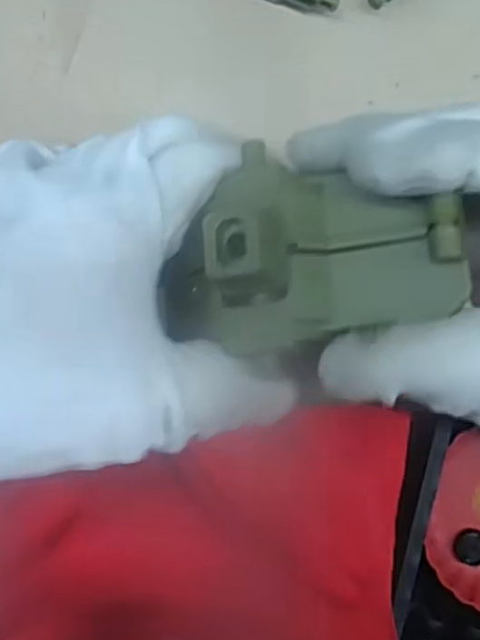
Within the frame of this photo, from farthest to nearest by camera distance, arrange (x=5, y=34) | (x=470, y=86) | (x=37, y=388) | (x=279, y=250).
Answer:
1. (x=470, y=86)
2. (x=5, y=34)
3. (x=279, y=250)
4. (x=37, y=388)

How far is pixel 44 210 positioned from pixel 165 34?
0.541 feet

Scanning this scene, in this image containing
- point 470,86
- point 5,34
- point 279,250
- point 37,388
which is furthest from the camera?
point 470,86

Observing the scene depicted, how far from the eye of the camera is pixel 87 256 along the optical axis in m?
0.167

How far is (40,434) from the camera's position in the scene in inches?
6.62

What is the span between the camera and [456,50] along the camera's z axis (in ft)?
1.061

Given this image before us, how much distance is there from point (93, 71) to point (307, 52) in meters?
0.097

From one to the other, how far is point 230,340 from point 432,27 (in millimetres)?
207

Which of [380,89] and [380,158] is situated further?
[380,89]

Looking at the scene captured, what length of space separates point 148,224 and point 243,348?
0.146 feet

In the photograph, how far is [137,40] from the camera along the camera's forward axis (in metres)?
0.301

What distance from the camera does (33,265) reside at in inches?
6.62

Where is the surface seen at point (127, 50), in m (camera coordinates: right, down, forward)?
(-0.050, -0.120, 0.301)

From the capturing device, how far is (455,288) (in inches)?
7.08

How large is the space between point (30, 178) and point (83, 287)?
3.8 cm

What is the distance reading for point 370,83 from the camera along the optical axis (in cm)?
31.8

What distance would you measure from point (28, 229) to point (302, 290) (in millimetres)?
74

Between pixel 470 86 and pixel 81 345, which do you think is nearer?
pixel 81 345

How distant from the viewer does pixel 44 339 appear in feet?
0.542

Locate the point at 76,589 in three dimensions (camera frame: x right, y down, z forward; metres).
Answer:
(-0.085, 0.139, 0.356)

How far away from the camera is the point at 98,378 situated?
0.169m

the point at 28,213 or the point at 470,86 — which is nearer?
the point at 28,213

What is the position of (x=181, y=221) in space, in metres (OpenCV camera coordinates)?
(-0.016, -0.027, 0.188)
